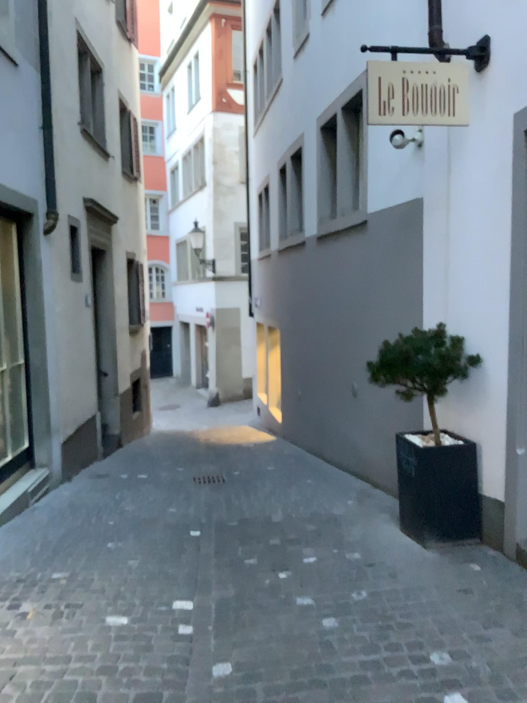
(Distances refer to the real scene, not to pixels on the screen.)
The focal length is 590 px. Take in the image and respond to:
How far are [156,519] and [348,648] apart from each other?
2616mm

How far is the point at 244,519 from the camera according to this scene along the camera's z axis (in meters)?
4.97

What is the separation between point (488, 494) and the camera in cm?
399

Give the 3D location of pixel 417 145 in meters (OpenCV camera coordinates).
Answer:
(1.05, -1.35, 4.00)

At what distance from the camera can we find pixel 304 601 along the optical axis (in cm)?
323

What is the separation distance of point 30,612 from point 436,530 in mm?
2613

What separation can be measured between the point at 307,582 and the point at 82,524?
2131mm

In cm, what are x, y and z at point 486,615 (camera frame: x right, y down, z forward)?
(112, 136, 295)

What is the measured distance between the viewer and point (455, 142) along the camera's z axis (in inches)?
168

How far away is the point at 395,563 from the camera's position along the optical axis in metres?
3.76

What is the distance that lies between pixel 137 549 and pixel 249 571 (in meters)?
0.93

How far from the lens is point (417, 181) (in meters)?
4.39

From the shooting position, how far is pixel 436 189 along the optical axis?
4504 millimetres

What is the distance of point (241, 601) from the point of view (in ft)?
10.8

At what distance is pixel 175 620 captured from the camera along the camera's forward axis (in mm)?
3049

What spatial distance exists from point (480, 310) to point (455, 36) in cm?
196

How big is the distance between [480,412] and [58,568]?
299 cm

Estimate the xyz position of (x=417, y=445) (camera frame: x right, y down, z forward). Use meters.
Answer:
(1.12, 0.73, 4.26)
